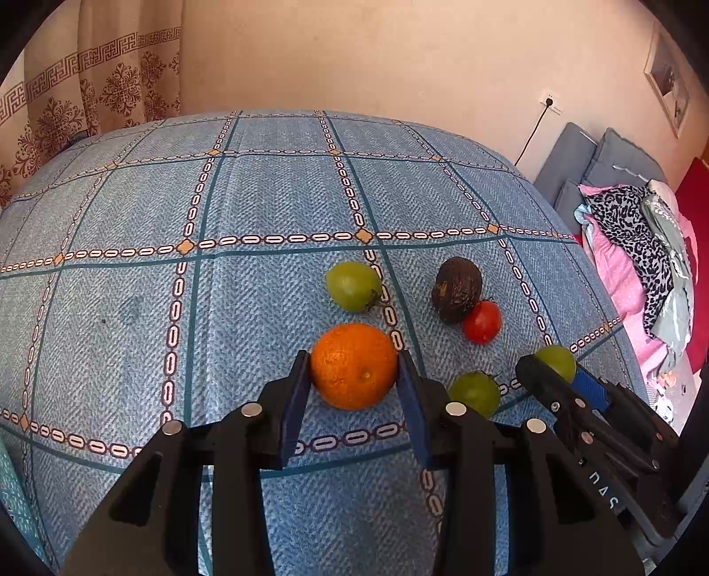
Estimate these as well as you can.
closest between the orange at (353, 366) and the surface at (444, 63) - the orange at (353, 366)
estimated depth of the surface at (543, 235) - 253 mm
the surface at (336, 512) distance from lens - 95 mm
